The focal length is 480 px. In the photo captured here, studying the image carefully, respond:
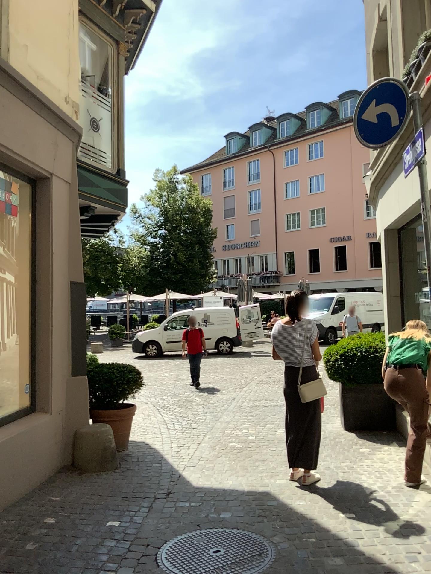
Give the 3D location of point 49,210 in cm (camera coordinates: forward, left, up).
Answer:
(459, 161, 72)

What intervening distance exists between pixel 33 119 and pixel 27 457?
2.96 m

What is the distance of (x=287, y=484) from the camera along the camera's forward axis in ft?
13.4

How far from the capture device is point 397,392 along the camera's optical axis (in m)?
3.99

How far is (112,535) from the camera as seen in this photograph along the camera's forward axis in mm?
3195

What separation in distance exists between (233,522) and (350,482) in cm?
121

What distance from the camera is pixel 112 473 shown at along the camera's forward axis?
14.7 feet

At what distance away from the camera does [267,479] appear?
421 centimetres

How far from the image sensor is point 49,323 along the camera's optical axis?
459 centimetres

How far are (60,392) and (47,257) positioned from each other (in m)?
1.32

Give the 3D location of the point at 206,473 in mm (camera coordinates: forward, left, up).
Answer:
(4430, 92, -1746)

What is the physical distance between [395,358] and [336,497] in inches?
47.9

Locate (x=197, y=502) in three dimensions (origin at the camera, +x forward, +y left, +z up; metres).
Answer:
(3.72, 0.15, -1.70)

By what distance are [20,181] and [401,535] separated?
4152mm

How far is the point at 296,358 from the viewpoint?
425cm

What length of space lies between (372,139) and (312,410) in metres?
2.40

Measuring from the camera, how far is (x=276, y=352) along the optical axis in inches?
173

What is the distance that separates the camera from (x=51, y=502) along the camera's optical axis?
12.6 feet
